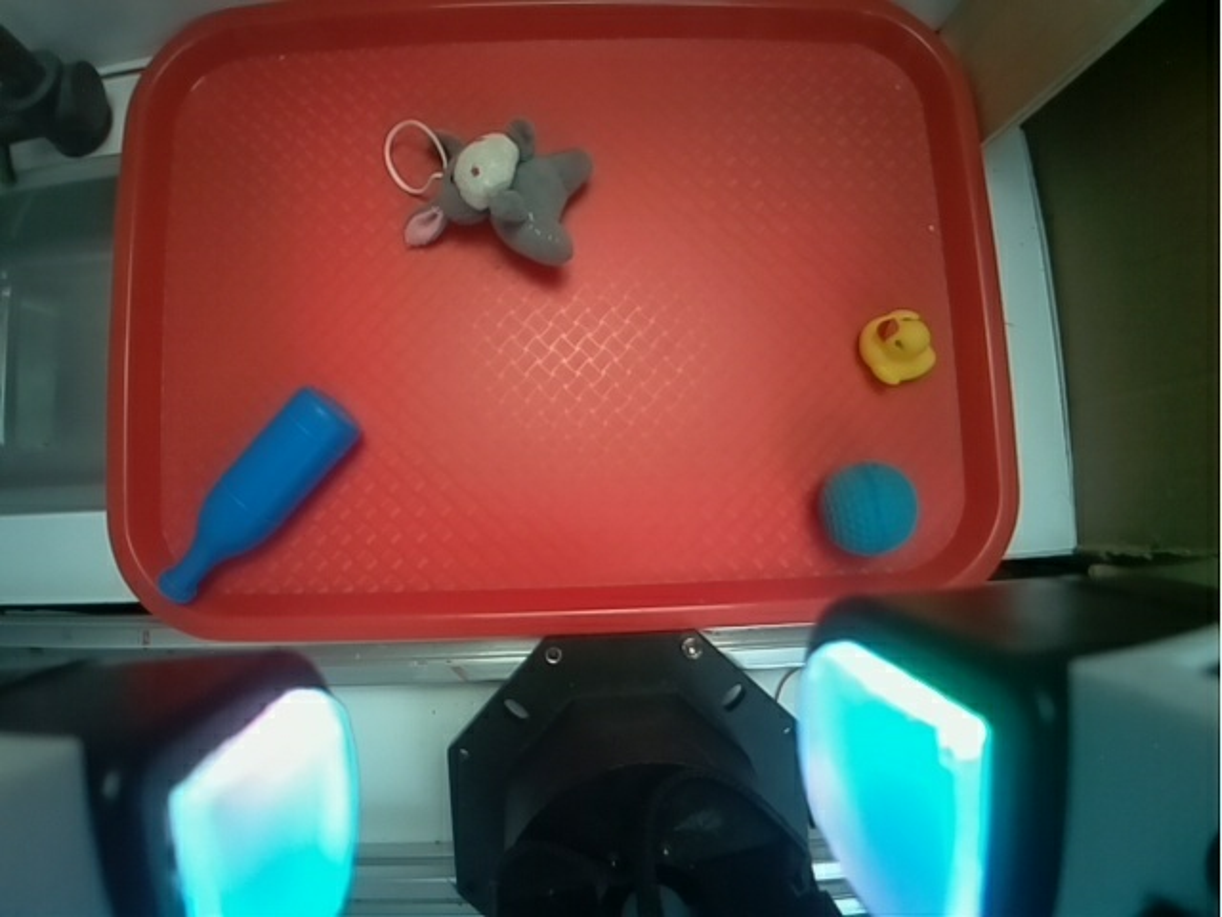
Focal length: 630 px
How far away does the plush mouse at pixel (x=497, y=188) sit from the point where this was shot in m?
0.249 meters

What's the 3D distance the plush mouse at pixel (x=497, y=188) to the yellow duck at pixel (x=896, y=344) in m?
0.186 meters

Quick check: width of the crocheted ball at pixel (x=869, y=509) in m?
0.040 meters

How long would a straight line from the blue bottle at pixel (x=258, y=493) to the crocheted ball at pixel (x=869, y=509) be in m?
0.251 meters

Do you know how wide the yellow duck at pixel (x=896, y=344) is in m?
0.032 meters

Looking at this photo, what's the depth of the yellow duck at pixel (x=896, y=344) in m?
0.277 meters

